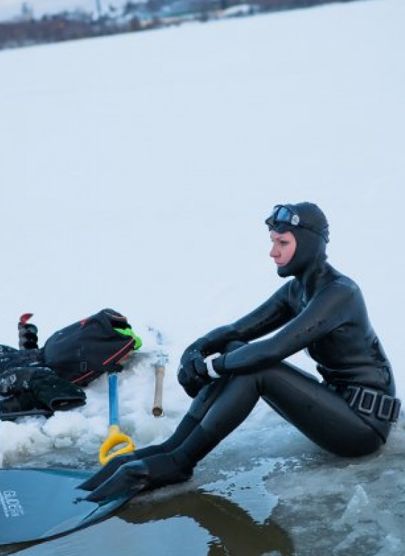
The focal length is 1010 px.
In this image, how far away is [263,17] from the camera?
51.1 m

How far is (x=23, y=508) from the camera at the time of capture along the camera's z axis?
4131 millimetres

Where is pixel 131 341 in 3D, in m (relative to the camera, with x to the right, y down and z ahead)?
(-0.40, 0.36, 5.66)

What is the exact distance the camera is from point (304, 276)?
4.23m

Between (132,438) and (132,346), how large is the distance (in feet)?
2.90

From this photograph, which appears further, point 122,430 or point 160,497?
point 122,430

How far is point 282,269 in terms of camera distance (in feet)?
13.9

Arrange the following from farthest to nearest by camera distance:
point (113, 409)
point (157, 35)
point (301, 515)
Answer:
point (157, 35)
point (113, 409)
point (301, 515)

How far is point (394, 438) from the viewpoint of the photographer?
175 inches

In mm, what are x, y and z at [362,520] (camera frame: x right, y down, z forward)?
(593, 897, 3720)

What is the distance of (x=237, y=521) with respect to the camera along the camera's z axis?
12.8ft

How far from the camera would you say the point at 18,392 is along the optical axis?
5261mm

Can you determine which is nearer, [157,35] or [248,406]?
[248,406]

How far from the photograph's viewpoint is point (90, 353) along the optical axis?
18.2 feet

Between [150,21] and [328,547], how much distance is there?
215ft

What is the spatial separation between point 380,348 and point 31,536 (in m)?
1.62

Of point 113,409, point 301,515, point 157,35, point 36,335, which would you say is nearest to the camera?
point 301,515

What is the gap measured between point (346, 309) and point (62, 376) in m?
2.00

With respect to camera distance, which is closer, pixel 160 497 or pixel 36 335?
pixel 160 497

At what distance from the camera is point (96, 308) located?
6.97 meters

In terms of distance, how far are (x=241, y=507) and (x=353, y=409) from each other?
0.61 m

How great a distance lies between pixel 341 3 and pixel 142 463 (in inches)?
2150

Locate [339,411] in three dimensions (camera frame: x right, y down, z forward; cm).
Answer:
(56, 54, 409)
